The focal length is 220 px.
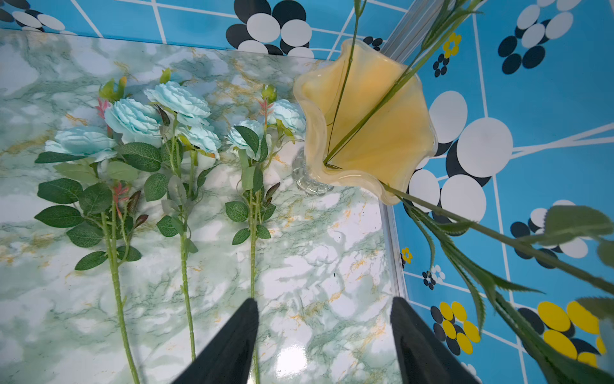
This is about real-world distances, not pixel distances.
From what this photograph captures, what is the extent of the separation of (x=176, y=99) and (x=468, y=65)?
1.364ft

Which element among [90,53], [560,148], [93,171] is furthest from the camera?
[90,53]

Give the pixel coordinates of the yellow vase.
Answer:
(382, 140)

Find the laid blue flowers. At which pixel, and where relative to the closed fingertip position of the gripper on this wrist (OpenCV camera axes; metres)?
(133,119), offset (-0.244, -0.134, 0.184)

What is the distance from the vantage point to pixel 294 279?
1.244 ft

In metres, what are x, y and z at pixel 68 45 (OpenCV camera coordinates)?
(-0.382, -0.202, 0.326)

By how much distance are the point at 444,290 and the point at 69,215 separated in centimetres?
57.1

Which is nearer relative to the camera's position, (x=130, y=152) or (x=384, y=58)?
(x=384, y=58)

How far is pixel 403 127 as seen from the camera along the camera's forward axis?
0.24 m

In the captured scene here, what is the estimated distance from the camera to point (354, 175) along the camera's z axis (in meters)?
0.19

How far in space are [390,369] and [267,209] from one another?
0.37m

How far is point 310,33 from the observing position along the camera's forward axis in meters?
0.40

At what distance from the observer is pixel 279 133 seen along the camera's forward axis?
37.6 cm

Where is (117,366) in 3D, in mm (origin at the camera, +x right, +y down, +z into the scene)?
(-273, 225, 290)

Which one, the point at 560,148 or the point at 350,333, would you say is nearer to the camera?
the point at 560,148

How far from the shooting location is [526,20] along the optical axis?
0.26 m

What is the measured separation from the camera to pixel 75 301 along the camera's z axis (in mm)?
287

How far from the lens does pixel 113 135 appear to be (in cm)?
30.0

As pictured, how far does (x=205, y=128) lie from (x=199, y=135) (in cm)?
1.7
